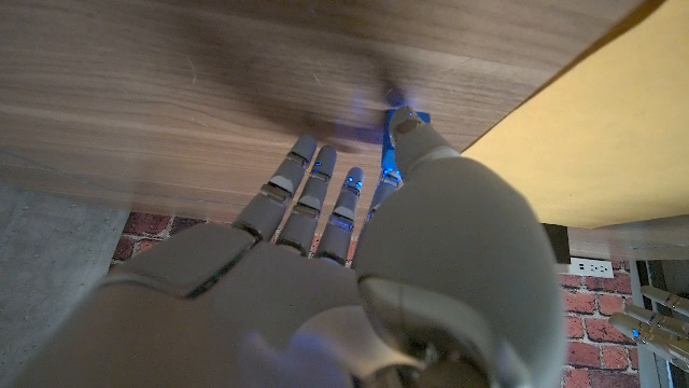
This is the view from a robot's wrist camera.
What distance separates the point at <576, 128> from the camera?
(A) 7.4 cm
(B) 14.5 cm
B
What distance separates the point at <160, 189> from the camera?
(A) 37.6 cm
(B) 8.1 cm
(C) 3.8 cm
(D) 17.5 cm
A
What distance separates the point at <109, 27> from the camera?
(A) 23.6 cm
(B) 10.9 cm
B
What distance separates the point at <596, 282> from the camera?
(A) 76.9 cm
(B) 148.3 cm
A
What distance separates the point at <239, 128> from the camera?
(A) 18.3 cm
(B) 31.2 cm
A
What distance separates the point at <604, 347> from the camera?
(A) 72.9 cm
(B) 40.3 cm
A
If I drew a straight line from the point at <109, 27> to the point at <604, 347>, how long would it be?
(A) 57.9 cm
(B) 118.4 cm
B
